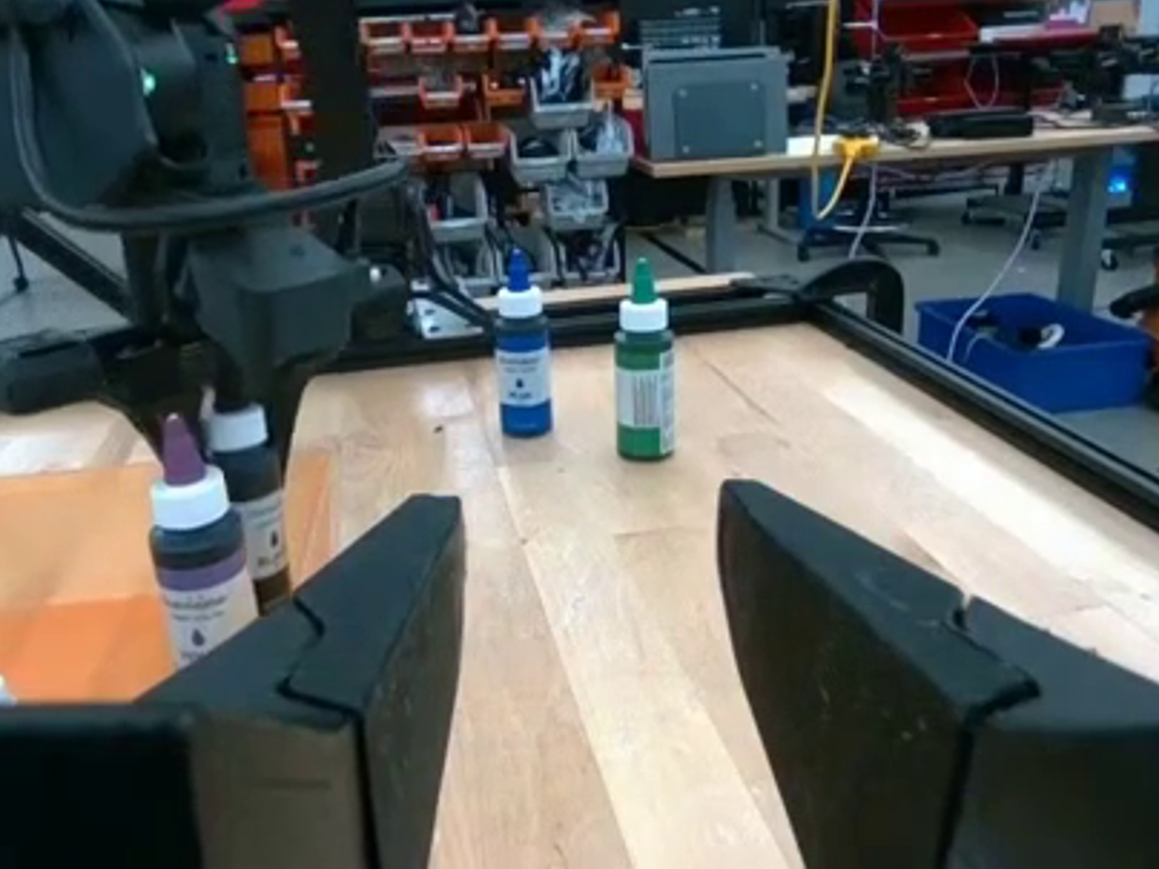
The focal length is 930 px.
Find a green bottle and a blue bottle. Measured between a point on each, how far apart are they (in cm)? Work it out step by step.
Green bottle: at (644, 339), depth ~ 52.6 cm
Blue bottle: at (520, 334), depth ~ 57.3 cm
Offset across the image ~ 6.9 cm
Depth offset = 57.3 - 52.6 = 4.7 cm
Total distance = sqrt(offset across the image**2 + depth offset**2) = sqrt(6.9**2 + 4.7**2) = 8.3 cm
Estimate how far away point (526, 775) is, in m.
0.316
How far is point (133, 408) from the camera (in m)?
0.364
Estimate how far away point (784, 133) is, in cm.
227.5
